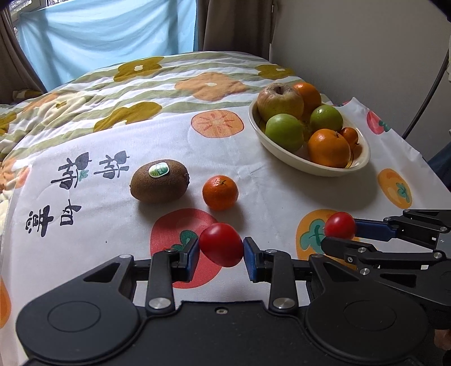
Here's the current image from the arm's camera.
In a camera frame with z pointing forward, is the z-offset from the brown apple to the small red tomato seen at <221, 244> positive or negative? negative
Exchanging the kiwi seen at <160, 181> with the brown apple, does the brown apple travel toward the image's left or right side? left
If a depth map placed the small red tomato seen at <221, 244> at the distance where the brown apple really is, would the mapped distance for the small red tomato seen at <221, 244> be too low or too high? too high
Viewed from the camera, which direction does the brown apple move if it trades places with the kiwi: left or right? left
